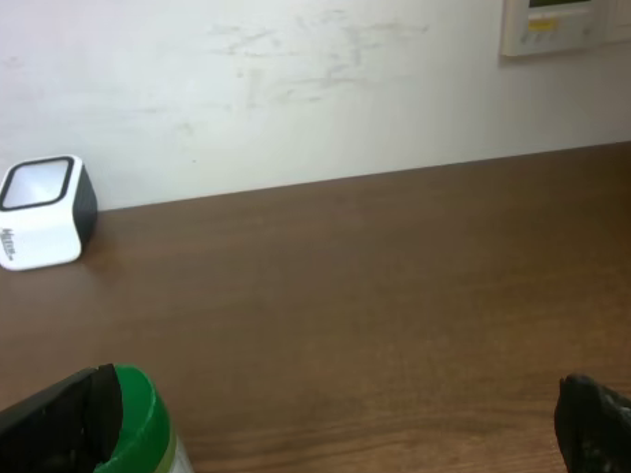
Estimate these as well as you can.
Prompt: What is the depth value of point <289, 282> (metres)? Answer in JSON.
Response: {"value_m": 0.432}

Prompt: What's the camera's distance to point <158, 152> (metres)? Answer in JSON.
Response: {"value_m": 0.591}

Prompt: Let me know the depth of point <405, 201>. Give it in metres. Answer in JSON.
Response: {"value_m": 0.555}

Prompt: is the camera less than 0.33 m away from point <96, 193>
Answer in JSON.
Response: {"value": false}

